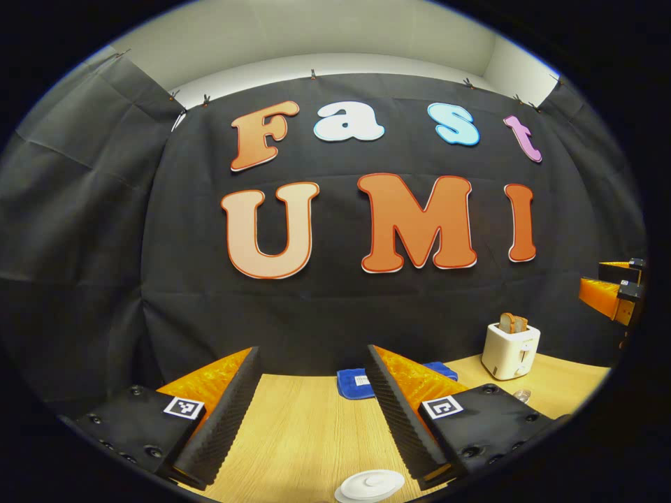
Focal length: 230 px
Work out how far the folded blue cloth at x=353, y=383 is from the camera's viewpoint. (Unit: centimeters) 54.9 cm
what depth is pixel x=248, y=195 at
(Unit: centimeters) 64.7 cm
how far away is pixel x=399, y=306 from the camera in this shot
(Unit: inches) 23.2 in
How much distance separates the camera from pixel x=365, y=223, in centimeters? 62.0 cm
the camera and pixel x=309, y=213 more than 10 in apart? yes
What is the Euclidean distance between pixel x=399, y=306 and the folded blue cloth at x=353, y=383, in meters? 0.292 m
